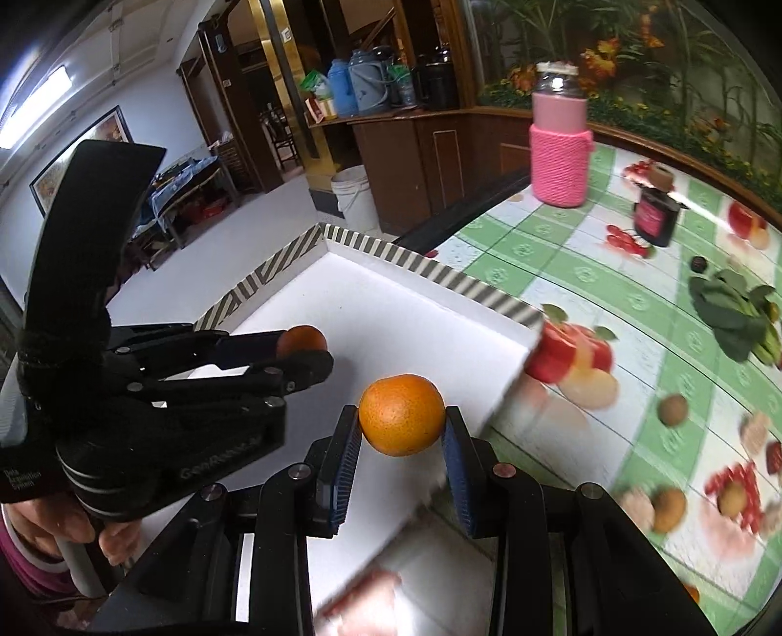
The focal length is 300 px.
Operator: Does `assert z(the largest orange at [400, 409]) <= z(the pink-sleeved bottle at [560, 138])` pass, with z the distance along the camera's optical axis?
Robot: Yes
Operator: Cropping away the upper part of the picture bit by bit, which of the largest orange at [400, 409] or the pink-sleeved bottle at [560, 138] is the last to remain?
Robot: The largest orange
Operator: To shift a zoomed-in viewing window from the largest orange at [400, 409] over to the pink-sleeved bottle at [560, 138], would the window move right or left?
Robot: Right
Operator: With equal real widths, which would appear wider in the image: the largest orange at [400, 409] or the pink-sleeved bottle at [560, 138]?
Robot: The largest orange
Operator: If the largest orange at [400, 409] and the pink-sleeved bottle at [560, 138] were packed into a tray keeping their left-to-right order from the photo, which end would the largest orange at [400, 409] go in, left or right?
Robot: Left
